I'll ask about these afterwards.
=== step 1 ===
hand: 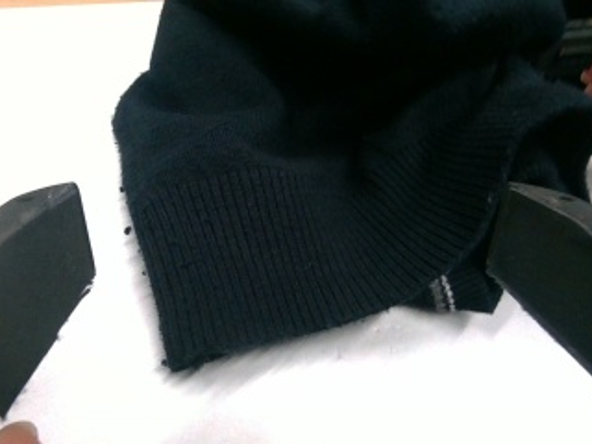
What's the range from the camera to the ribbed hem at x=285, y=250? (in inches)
6.1

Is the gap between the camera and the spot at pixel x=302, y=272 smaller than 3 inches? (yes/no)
no

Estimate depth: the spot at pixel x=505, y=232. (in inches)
3.1

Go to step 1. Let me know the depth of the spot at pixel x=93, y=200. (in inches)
7.2

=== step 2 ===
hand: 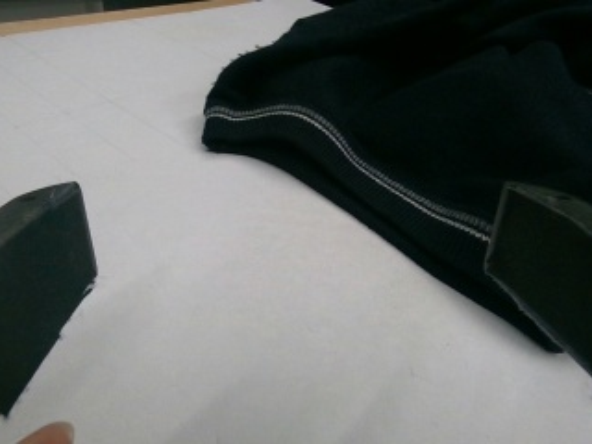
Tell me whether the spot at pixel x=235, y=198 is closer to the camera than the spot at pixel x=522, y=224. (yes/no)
no

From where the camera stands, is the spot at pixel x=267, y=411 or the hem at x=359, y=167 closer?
spot at pixel x=267, y=411

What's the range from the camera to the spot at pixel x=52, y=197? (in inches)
2.9

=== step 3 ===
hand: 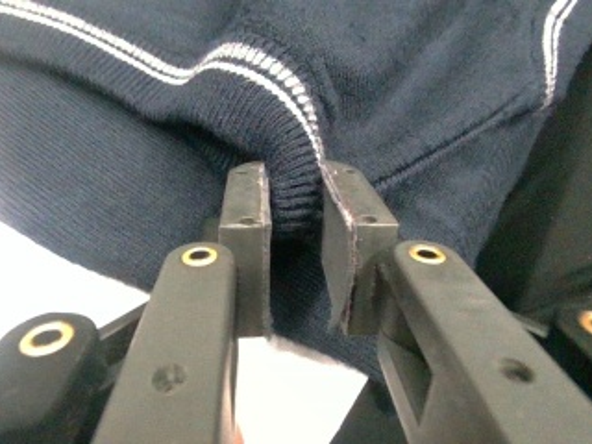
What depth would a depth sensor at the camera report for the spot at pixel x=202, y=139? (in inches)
4.9

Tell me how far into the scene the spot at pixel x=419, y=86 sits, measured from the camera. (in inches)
6.0

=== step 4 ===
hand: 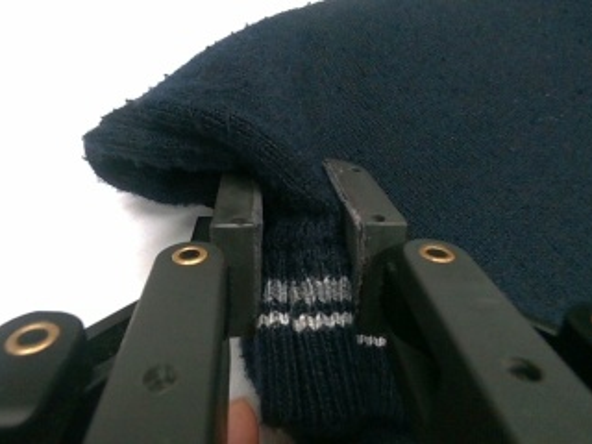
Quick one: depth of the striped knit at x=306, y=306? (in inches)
3.6

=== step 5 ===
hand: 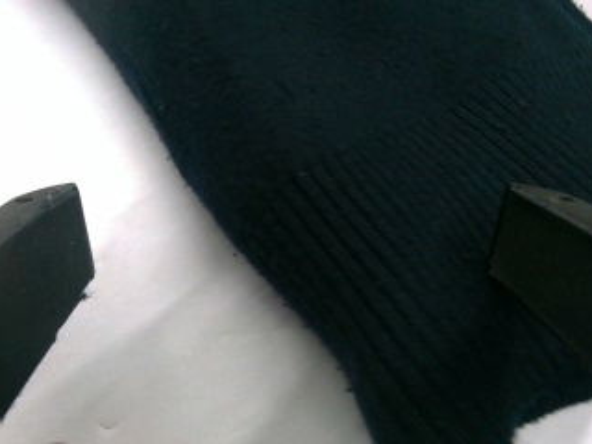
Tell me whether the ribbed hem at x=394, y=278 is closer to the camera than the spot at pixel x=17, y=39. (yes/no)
yes

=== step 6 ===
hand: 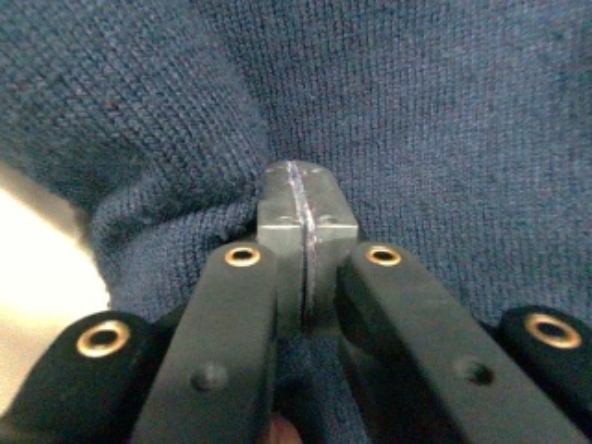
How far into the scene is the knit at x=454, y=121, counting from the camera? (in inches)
6.2

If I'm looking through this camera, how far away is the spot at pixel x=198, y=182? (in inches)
4.5

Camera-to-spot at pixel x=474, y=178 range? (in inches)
6.3

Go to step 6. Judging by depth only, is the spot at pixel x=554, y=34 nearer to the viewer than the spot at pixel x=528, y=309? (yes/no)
no

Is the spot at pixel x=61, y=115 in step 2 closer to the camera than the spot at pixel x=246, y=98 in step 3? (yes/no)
no

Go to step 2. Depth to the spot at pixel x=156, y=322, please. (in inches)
5.5

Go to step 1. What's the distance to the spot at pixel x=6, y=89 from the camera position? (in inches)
9.3

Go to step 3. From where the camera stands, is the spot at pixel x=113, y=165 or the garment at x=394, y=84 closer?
spot at pixel x=113, y=165

